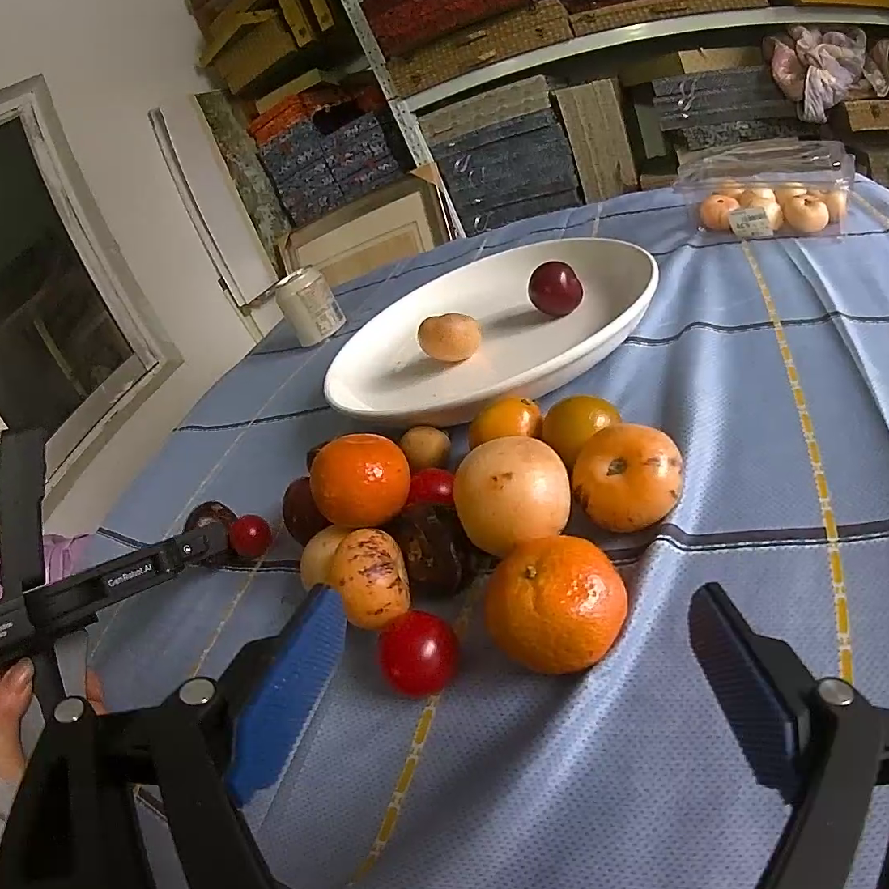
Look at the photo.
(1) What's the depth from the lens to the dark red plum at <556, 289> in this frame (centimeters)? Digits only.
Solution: 34.0
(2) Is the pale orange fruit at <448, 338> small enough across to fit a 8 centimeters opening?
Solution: yes
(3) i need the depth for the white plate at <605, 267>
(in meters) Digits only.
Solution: 0.370
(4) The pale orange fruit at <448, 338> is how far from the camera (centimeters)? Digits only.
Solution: 33.9
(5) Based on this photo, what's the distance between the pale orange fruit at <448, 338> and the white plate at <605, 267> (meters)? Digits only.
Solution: 0.138
